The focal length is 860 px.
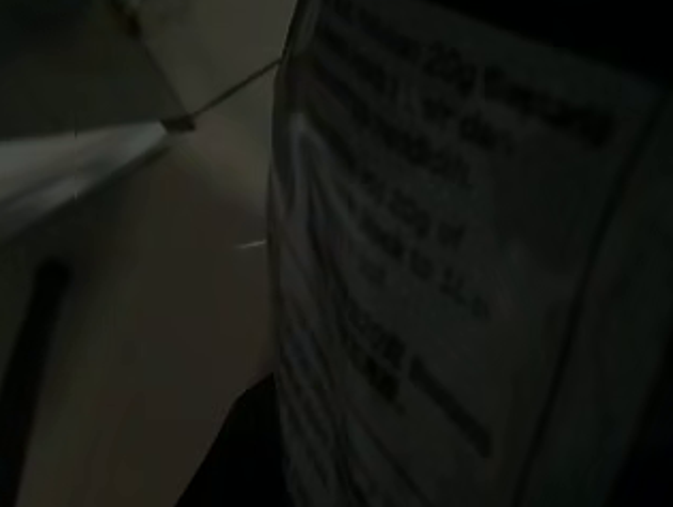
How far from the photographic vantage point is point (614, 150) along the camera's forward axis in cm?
5.9

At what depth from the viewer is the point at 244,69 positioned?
697 millimetres

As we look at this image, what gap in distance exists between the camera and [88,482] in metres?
0.781

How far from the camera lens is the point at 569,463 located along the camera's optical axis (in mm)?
62

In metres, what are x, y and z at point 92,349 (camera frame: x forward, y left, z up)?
(0.765, 0.217, -0.086)

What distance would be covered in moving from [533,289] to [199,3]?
0.668 meters

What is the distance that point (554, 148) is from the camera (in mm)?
63

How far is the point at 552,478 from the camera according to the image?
0.208 ft

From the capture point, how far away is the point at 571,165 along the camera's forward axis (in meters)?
0.062

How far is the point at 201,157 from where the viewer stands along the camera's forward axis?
72.8 centimetres

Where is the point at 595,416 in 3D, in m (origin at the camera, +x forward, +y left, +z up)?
(0.061, -0.019, -0.012)

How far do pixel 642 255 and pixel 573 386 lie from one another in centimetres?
1.1

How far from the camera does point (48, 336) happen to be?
590 millimetres

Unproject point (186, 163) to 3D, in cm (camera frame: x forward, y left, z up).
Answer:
(73.0, 12.6, 7.5)
